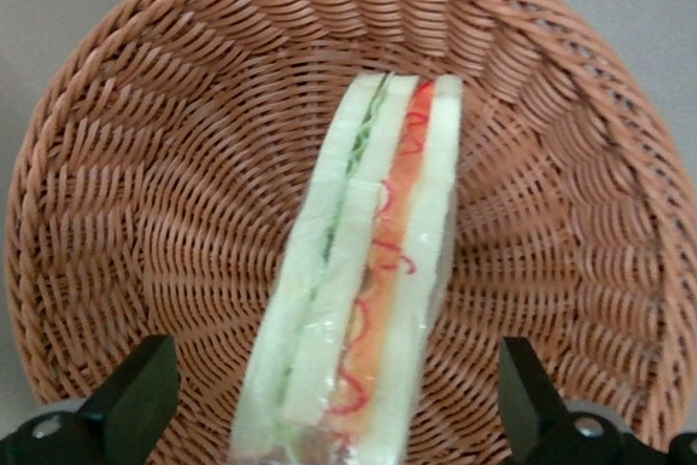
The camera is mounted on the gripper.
How far must the end effector move forward until its tips are level with the sandwich @ 364,289? No need to be exact.
Answer:
1 cm
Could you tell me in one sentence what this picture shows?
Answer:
A sandwich in clear plastic wrap lies in a round brown wicker basket, with two black gripper fingers reaching in from the bottom corners.
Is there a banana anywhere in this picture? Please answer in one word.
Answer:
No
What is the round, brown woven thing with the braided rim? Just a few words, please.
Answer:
A wicker basket
